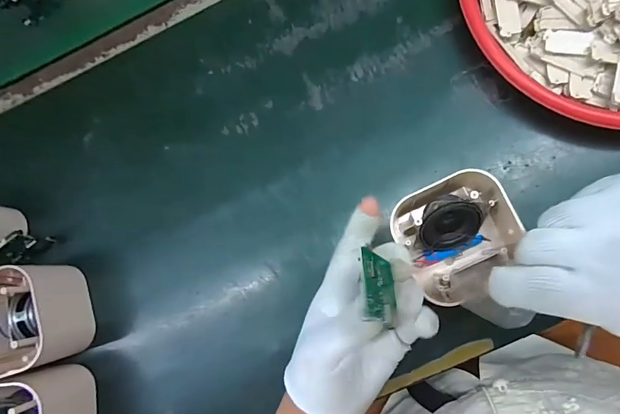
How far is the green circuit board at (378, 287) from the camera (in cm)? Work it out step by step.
Edges: (376, 253), (381, 323)
Physical span ~ 4.3 cm
Span in the image = sqrt((381 - 376)**2 + (323 - 253)**2) = 70 px
Focal length ~ 380 px
Depth = focal length * physical span / span in the image = 380 * 4.3 / 70 = 23.3 cm
